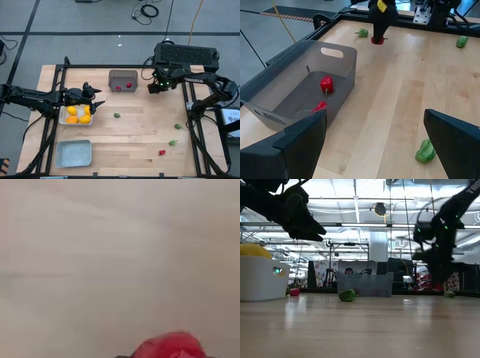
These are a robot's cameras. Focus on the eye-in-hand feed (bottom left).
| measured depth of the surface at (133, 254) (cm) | 13.4 |
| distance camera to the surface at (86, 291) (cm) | 14.0 |
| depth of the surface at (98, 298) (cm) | 13.9 |
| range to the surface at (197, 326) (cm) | 13.1 |
